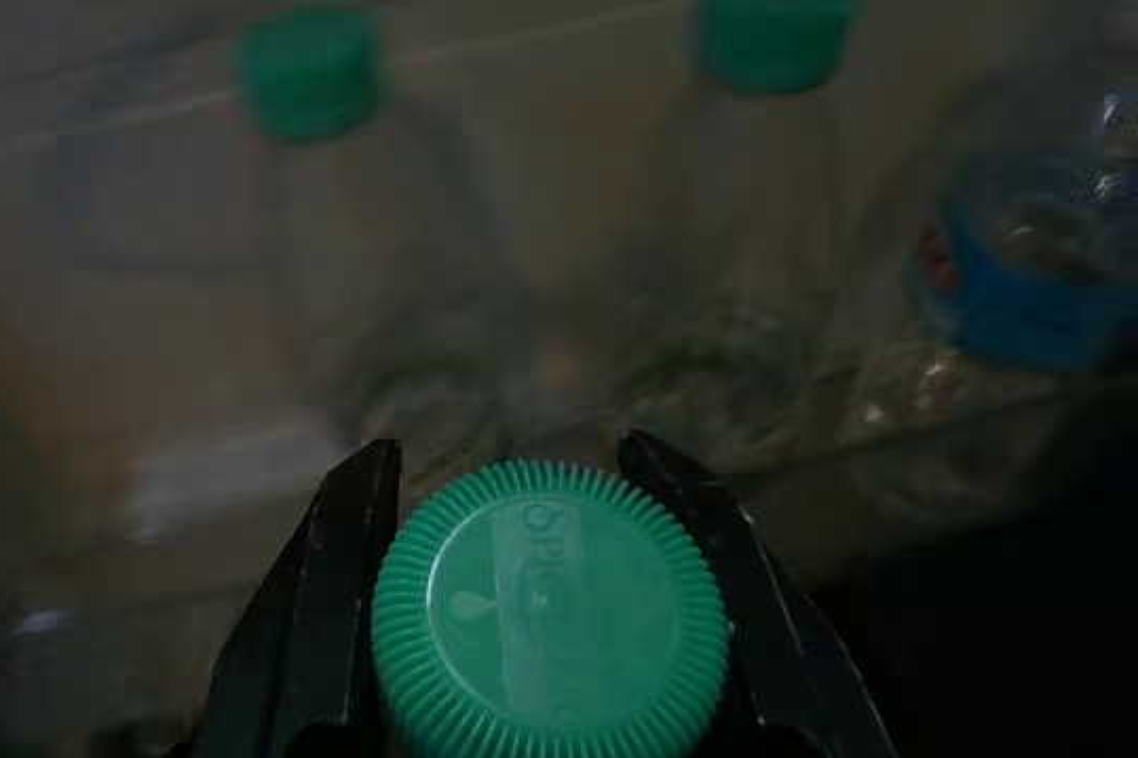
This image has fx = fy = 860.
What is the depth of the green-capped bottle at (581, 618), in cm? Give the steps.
True span: about 2.9 cm
Edge pixels: (401, 729), (695, 549)
Span in pixels = sqrt((695 - 401)^2 + (729 - 549)^2) = 345 px
Distance from the camera = focal length * true span / span in pixels = 860 * 2.9 / 345 = 7.2 cm
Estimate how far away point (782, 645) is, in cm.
7.5
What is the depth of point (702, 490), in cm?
9.1
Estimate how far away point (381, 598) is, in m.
0.07
